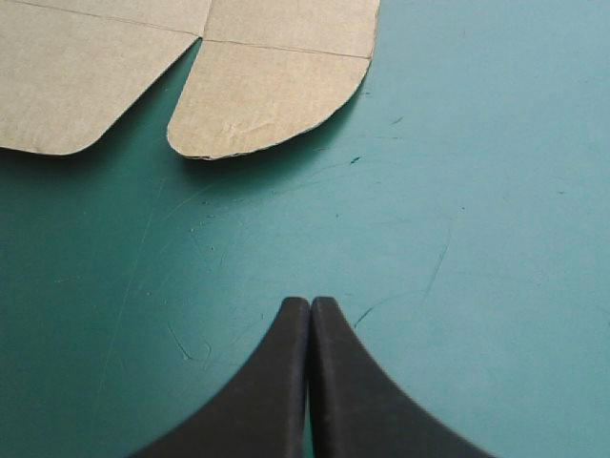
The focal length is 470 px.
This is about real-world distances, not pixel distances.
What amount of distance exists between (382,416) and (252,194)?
0.551 ft

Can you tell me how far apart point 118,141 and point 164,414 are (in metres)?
0.135

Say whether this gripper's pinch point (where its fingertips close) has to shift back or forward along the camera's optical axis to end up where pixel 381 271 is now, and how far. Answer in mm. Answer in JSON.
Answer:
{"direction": "forward", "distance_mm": 89}

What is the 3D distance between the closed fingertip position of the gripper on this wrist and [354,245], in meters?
0.098

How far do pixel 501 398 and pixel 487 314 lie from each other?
33 mm

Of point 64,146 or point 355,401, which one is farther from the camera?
point 64,146

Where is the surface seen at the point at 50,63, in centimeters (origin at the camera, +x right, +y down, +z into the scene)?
(-13.6, -7.7, 25.5)

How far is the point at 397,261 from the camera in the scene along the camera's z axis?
21.3 centimetres

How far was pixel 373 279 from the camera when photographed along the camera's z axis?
8.28 inches

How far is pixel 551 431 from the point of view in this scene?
0.182 metres

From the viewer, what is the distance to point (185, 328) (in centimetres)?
20.9

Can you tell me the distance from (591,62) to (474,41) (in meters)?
0.058

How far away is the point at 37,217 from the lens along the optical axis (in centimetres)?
23.2

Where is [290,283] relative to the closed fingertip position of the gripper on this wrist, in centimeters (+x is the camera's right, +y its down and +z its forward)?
(-0.8, 0.3, 9.0)

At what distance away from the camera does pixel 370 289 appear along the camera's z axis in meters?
0.208

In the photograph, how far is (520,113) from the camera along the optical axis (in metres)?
0.233

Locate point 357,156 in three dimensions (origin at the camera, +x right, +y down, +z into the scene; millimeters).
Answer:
(27, -25, 231)

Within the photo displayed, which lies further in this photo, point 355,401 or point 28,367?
point 28,367

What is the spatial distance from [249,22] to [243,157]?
0.079 m

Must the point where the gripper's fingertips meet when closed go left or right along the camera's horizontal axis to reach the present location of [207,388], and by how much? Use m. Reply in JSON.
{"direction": "left", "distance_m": 0.042}

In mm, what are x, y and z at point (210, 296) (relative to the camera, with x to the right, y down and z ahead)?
(-42, 40, 212)

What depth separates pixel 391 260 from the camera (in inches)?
8.39

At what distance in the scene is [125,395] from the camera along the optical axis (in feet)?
0.655

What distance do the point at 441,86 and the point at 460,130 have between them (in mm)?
26
